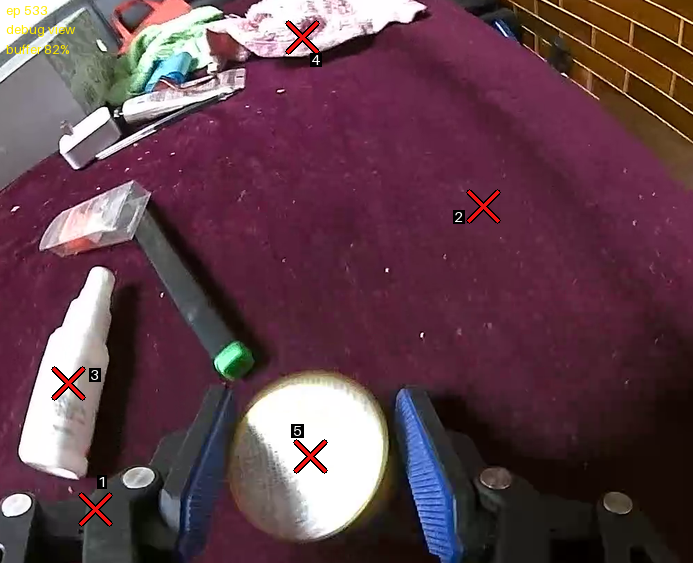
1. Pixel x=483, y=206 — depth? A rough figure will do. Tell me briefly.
Pixel x=483, y=206 sits 7 in from the camera.
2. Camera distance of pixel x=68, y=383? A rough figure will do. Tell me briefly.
Pixel x=68, y=383 sits 5 in from the camera.
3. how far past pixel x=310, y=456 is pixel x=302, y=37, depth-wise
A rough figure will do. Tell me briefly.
Pixel x=302, y=37 sits deeper in the scene than pixel x=310, y=456, by 7 in.
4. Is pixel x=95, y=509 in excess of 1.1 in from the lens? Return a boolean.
true
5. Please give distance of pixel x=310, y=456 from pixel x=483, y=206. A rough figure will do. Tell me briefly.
The direct distance between pixel x=310, y=456 and pixel x=483, y=206 works out to 5 in.
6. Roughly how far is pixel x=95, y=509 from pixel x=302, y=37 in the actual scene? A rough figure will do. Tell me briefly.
The direct distance between pixel x=95, y=509 and pixel x=302, y=37 works out to 12 in.
